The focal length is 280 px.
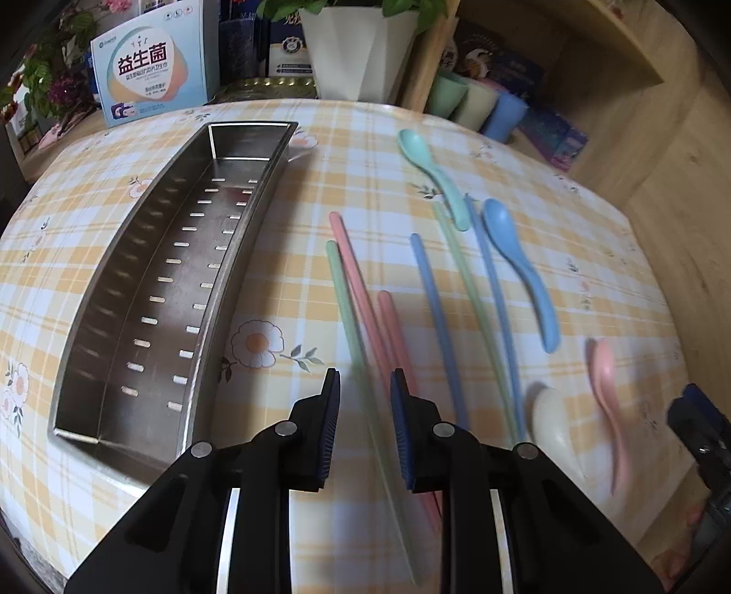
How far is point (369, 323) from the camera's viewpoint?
0.171 m

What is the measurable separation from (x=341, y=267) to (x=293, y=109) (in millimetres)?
277

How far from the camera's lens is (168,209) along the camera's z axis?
173 mm

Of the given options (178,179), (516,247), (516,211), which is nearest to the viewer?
(178,179)

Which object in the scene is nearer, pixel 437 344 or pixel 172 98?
pixel 437 344

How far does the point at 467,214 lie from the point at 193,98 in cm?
50.7

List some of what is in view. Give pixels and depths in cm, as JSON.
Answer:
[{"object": "green chopstick", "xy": [361, 347], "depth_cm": 16.2}, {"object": "steel drainer tray", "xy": [137, 293], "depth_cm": 14.8}]

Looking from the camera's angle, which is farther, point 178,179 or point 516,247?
point 516,247

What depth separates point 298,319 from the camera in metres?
0.164

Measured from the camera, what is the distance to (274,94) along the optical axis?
396mm

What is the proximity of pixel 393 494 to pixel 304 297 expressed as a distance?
12.7 centimetres

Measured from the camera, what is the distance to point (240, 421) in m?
0.128

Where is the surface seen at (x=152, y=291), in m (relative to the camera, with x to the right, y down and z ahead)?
(-0.143, -0.008, 0.152)

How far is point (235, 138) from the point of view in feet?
0.708

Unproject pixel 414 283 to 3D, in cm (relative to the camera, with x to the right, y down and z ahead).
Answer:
(3.5, -1.4, 19.2)

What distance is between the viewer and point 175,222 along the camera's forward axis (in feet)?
0.600

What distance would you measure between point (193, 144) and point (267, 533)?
270 mm

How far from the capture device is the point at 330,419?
0.277ft
